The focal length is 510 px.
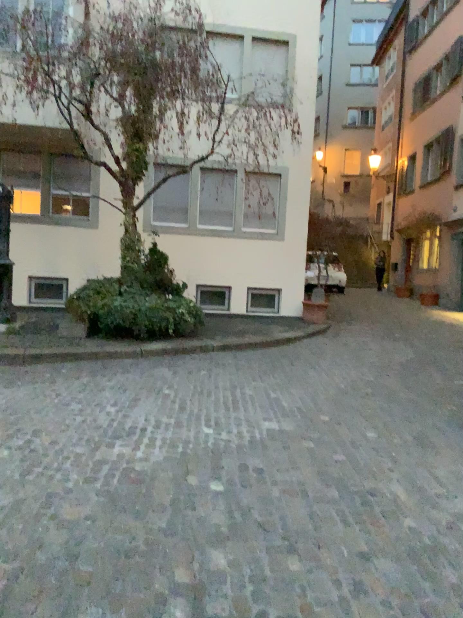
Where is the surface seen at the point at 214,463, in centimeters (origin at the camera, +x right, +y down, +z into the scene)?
(-10, 103, 327)

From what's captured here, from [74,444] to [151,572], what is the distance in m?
1.54

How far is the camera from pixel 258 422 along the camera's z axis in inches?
160

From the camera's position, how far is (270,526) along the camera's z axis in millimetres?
2525

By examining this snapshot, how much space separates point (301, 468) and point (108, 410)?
167 cm

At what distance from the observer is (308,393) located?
191 inches

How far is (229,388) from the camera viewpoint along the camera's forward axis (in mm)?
4957

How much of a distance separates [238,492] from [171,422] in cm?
121

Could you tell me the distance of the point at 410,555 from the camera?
236 cm

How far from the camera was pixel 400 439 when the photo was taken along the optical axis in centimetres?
394

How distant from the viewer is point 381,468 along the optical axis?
3.36 metres

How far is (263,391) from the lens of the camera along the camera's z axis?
16.0 ft

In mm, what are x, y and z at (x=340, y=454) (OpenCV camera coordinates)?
(766, 1059, 3576)

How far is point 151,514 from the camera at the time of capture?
2572 mm

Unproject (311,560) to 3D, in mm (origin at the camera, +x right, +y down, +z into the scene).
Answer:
(356, 1138, 2260)

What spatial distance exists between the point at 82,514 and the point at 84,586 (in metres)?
0.56
